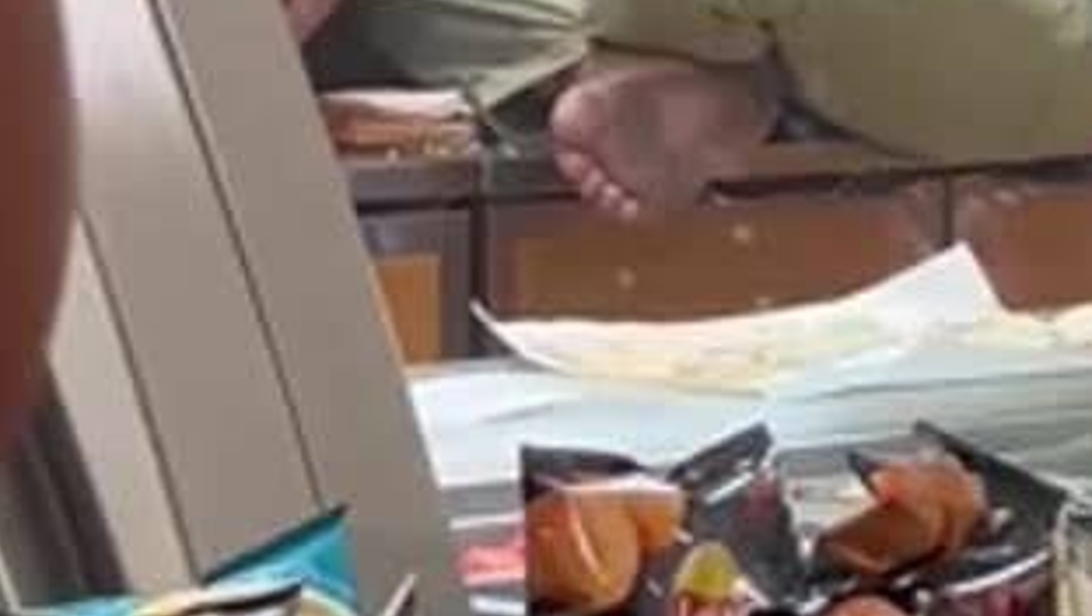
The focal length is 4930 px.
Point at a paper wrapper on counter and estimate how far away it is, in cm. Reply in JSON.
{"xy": [400, 124], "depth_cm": 382.1}
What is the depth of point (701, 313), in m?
3.998
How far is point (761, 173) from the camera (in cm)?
410.7
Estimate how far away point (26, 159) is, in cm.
244.0
